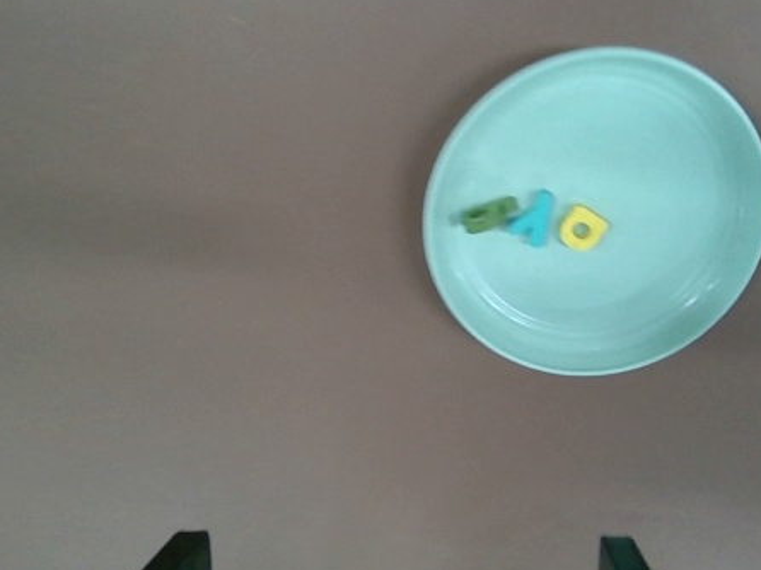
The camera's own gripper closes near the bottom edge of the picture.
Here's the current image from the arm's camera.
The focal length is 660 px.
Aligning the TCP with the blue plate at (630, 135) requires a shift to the right.
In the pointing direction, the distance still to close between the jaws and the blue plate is 0.230 metres.
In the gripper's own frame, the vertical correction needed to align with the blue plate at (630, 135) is 0.134 metres up.
